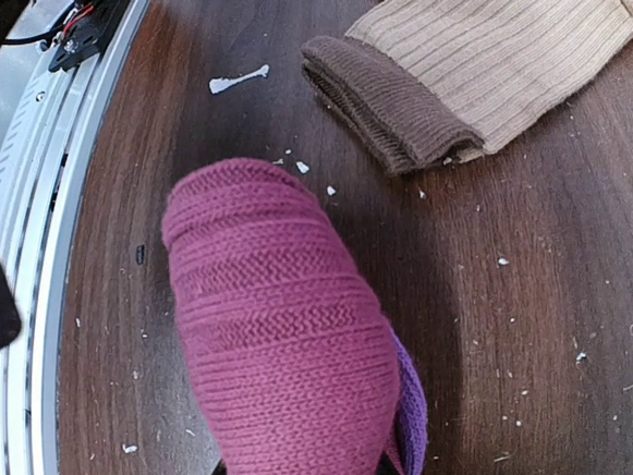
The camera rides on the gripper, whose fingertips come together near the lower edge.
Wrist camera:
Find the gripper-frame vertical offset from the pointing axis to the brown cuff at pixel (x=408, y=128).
You'd move 8.2 cm up.
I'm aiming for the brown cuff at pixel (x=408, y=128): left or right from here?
Should be right.
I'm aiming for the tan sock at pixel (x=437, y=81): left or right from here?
Should be right.
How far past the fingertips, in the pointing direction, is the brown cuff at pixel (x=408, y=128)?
I'd say 4.1 cm.
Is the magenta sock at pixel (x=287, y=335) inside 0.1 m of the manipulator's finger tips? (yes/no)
Yes.
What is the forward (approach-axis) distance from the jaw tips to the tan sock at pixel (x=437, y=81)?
Still 5.3 cm.
